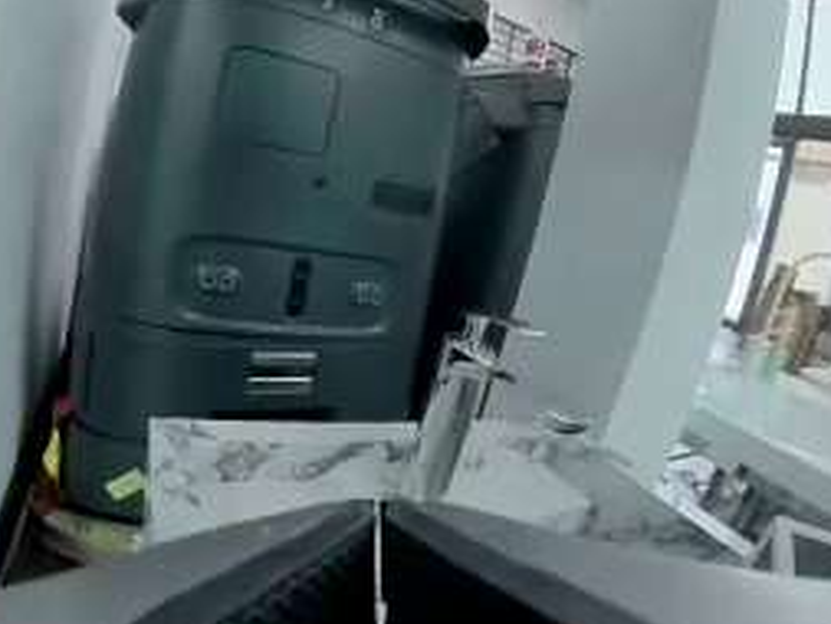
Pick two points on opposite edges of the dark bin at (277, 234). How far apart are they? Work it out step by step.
True span ~ 53.7 cm
Edge pixels: (91, 196), (442, 249)
Apparent span = sqrt((442 - 91)**2 + (249 - 196)**2) = 355 px
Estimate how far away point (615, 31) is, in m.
0.65
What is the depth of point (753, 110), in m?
0.57
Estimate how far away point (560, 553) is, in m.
0.08
